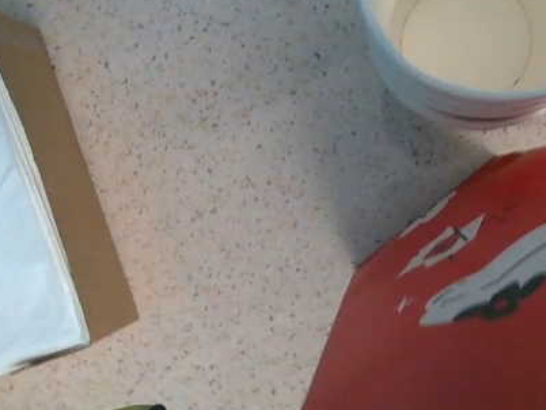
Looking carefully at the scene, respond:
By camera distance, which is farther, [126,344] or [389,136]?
[126,344]

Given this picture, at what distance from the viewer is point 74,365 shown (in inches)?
14.79

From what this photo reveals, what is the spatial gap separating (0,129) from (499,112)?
0.27 metres

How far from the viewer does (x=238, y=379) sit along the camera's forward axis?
0.35 meters

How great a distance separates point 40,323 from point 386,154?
0.23 meters

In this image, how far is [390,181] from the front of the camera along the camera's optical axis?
321 mm

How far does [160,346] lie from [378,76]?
0.741 feet

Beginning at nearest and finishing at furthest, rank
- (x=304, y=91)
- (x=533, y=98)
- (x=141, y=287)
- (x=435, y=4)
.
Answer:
(x=533, y=98) < (x=435, y=4) < (x=304, y=91) < (x=141, y=287)

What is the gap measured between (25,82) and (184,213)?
119 mm

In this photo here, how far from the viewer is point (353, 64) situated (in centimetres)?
32.4

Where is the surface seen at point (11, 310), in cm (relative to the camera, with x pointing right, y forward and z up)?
(-15.0, 31.7, -6.1)

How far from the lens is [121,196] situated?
1.188 ft

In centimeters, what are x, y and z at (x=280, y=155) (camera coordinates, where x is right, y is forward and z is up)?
(0.5, 33.7, 3.1)

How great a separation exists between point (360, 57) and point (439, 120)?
0.12 meters

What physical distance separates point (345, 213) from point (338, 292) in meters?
0.05

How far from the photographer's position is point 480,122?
0.636 feet

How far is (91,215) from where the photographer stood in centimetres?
35.0

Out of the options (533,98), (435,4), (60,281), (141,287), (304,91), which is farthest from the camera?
(141,287)

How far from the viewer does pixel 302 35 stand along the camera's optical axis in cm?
33.1

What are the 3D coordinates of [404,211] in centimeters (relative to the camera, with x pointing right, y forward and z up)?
(8.1, 31.9, -0.4)

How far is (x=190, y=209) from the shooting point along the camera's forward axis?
0.35 metres

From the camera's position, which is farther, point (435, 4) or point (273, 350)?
point (273, 350)

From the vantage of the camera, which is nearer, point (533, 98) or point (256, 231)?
point (533, 98)
